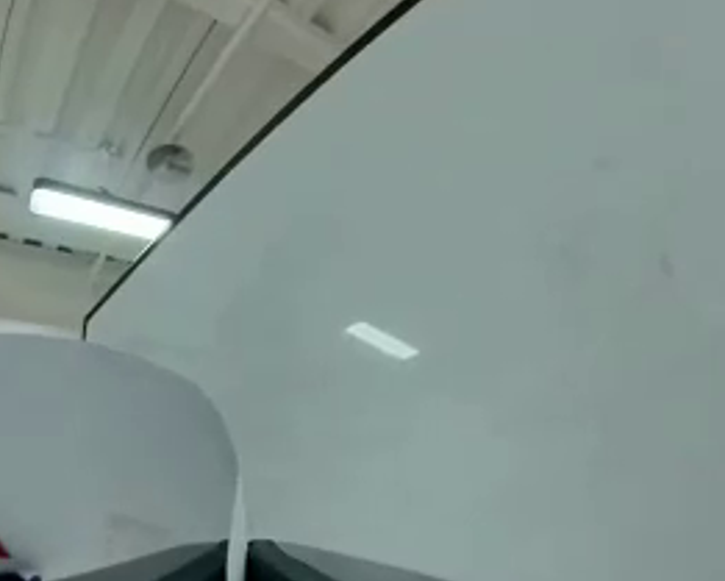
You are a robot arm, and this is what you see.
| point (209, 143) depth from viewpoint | 77.2 in |
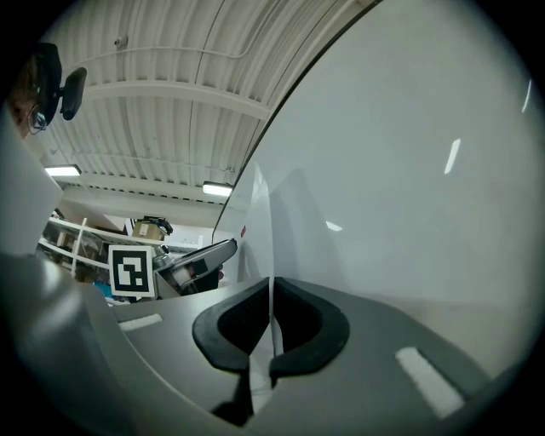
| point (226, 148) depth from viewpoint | 58.2 in |
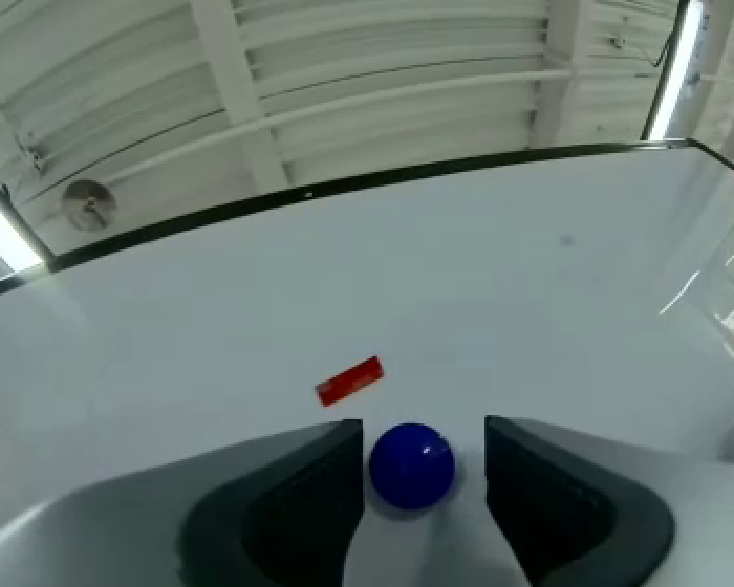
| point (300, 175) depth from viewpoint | 57.7 in |
